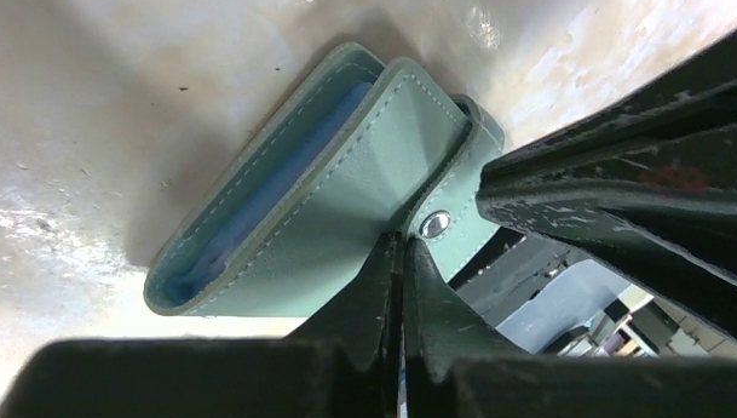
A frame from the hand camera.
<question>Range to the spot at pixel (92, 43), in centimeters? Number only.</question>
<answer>7.9</answer>
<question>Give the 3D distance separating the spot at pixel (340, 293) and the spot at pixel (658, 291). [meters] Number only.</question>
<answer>0.074</answer>
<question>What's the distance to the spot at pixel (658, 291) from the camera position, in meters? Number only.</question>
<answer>0.116</answer>
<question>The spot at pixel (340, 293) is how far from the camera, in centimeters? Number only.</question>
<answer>9.9</answer>
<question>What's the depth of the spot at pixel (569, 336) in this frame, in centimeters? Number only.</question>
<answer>65.7</answer>
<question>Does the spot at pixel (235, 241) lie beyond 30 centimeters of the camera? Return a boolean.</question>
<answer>false</answer>
